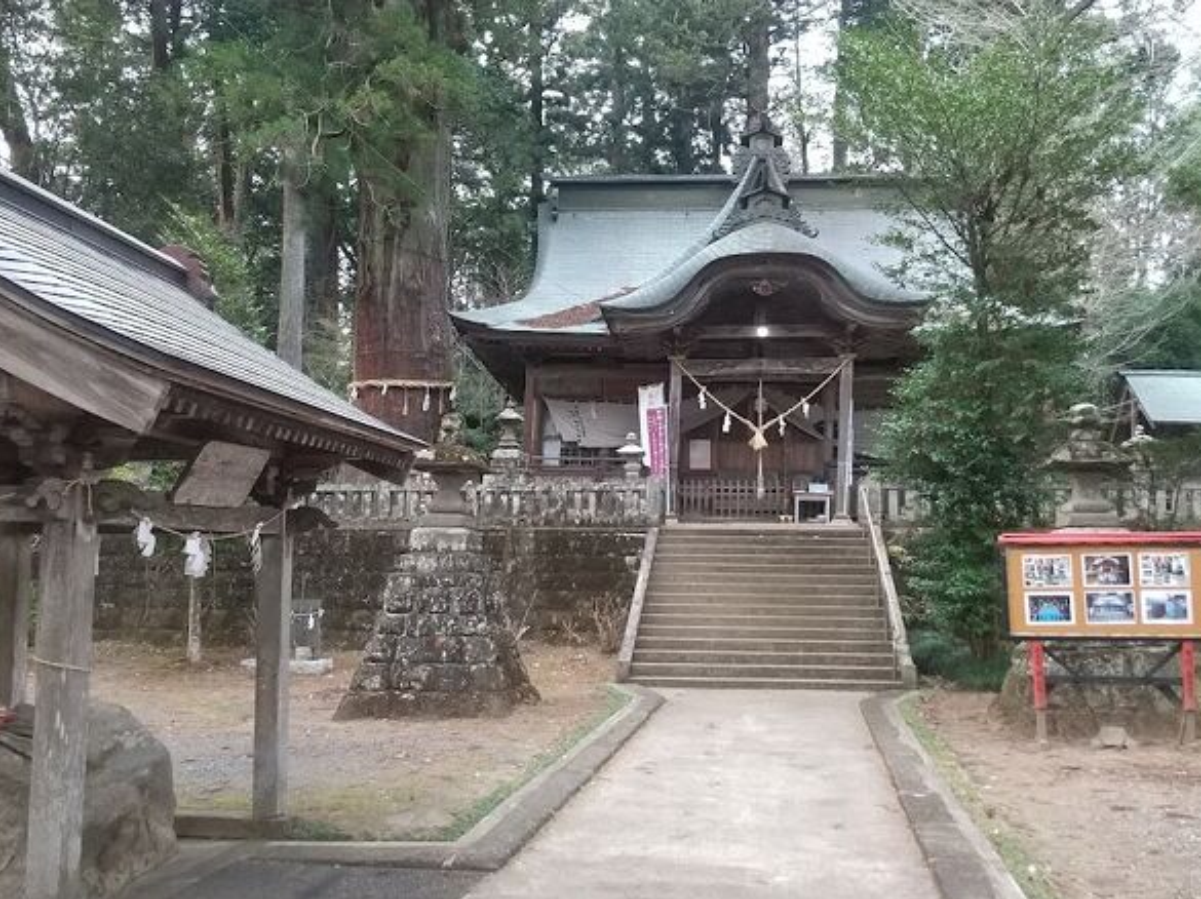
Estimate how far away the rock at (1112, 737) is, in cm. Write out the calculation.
Endpoints: (1092, 738), (1134, 741)
True size ≈ 34.5 cm
Size in the image = √((1134 − 1092)² + (741 − 738)²) = 42 px
Focal length ≈ 1010 px
Distance = focal length × true size ÷ size in the image = 1010 × 34.5 ÷ 42 = 829.6 cm
